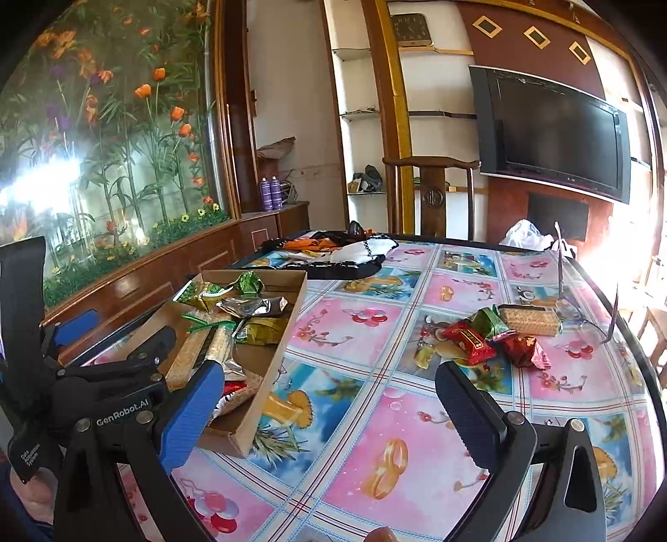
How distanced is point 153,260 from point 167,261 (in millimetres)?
80

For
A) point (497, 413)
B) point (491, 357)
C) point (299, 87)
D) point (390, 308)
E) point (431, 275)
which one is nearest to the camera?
point (497, 413)

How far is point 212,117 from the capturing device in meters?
1.152

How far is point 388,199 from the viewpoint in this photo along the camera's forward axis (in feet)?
4.814

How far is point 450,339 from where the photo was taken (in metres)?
0.275

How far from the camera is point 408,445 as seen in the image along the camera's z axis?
0.167 meters

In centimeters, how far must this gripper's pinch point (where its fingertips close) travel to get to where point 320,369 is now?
14.1

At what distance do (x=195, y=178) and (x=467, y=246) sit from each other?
1365mm

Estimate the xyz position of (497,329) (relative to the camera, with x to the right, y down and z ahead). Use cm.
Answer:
(19.4, 4.7, 24.6)

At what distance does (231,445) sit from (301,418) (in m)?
0.069

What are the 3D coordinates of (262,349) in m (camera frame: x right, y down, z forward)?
(-0.079, 0.072, 0.290)

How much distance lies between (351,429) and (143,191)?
4.270 feet

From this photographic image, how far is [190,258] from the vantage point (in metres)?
1.160

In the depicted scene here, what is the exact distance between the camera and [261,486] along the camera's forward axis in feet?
0.471

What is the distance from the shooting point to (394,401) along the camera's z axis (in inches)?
8.26

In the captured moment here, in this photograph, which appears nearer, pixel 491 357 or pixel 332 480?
pixel 332 480

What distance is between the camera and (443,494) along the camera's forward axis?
12.2 cm

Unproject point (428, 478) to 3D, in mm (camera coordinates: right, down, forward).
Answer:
(72, 138, 138)

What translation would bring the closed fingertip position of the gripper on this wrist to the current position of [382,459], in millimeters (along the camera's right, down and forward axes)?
(39, 93, 30)

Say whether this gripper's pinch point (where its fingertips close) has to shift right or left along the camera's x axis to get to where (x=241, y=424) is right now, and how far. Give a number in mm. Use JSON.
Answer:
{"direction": "left", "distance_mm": 65}

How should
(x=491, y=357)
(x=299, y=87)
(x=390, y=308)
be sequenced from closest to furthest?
(x=491, y=357)
(x=390, y=308)
(x=299, y=87)

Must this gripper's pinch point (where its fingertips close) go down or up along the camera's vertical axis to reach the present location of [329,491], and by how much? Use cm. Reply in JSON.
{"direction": "down", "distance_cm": 10.8}

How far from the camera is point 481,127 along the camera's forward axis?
1.023 m

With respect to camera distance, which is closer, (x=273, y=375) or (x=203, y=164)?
(x=273, y=375)

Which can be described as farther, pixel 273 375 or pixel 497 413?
pixel 273 375

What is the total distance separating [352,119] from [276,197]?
72.4 centimetres

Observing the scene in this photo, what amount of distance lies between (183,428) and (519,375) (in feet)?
0.940
